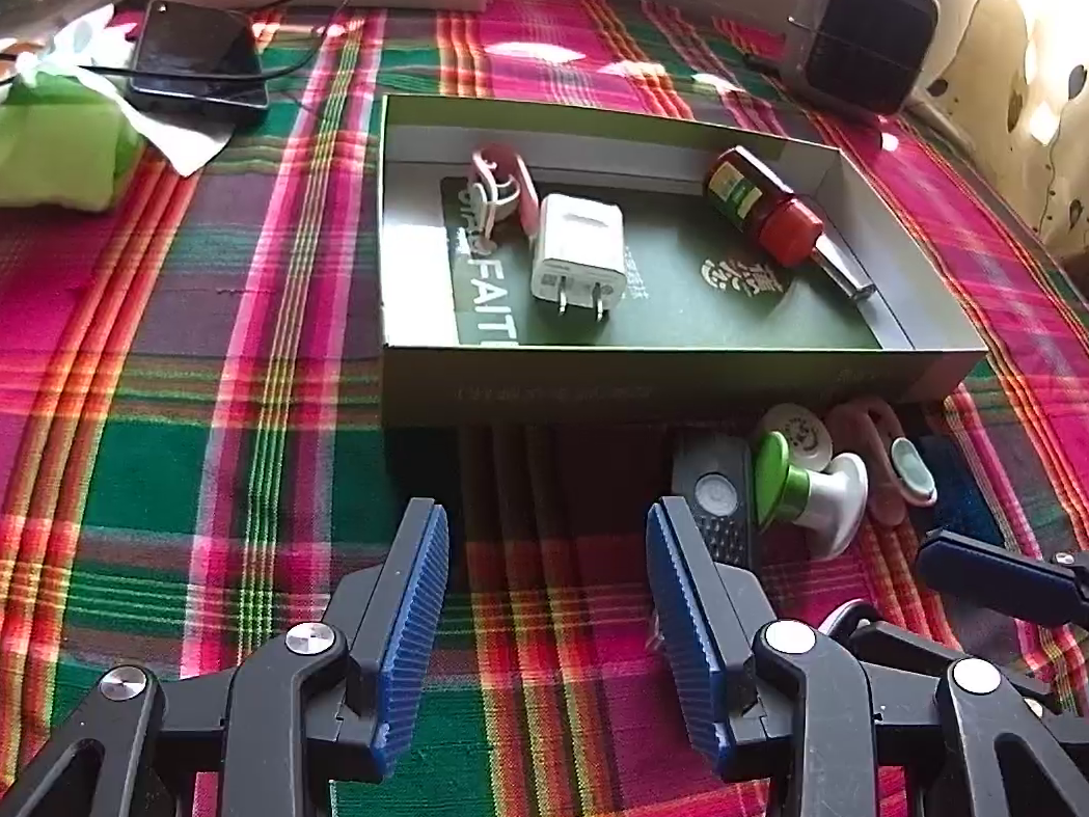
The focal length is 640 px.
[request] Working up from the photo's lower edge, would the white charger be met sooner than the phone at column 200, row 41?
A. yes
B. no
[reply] A
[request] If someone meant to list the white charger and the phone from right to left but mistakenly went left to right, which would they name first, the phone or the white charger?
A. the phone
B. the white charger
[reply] A
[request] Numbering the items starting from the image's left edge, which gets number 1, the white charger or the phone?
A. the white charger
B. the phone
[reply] B
